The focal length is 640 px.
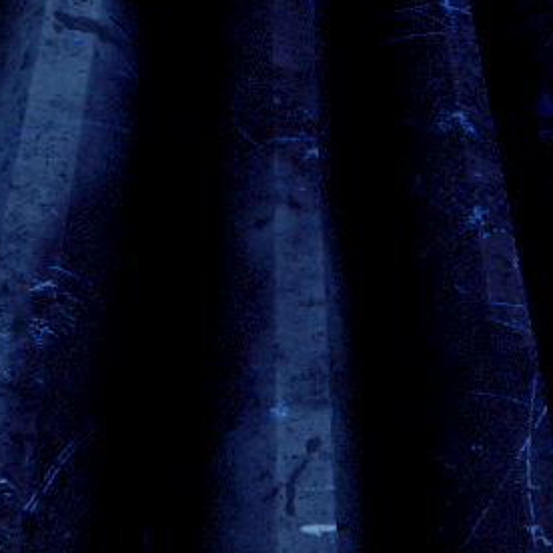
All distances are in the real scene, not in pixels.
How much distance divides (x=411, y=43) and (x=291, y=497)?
4.24ft

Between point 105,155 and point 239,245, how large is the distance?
327mm

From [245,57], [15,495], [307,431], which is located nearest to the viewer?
[15,495]

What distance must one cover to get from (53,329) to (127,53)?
70 centimetres

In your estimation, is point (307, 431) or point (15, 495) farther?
point (307, 431)

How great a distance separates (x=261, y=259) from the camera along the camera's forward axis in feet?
4.26

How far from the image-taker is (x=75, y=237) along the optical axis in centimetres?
119

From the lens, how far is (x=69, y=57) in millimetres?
1325

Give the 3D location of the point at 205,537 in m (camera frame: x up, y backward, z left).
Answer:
(-0.45, -1.12, 0.12)

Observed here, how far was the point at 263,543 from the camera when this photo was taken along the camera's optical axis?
108cm

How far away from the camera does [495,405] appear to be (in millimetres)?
1325

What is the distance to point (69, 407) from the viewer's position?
109cm

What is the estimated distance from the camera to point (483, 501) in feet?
4.15

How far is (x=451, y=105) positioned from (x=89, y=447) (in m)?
1.20

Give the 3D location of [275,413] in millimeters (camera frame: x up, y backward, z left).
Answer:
(-246, -1157, -1)

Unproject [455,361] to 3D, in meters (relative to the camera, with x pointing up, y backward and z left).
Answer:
(-0.19, -1.39, -0.40)

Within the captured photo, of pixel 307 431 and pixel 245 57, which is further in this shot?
pixel 245 57

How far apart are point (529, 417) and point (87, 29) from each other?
1.24 metres

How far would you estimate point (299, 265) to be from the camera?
51.0 inches

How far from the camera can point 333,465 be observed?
1156 mm

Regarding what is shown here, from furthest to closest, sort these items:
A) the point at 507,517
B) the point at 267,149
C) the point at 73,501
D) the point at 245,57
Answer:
1. the point at 245,57
2. the point at 267,149
3. the point at 507,517
4. the point at 73,501

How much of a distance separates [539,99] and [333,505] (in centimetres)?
143

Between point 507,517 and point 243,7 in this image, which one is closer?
point 507,517
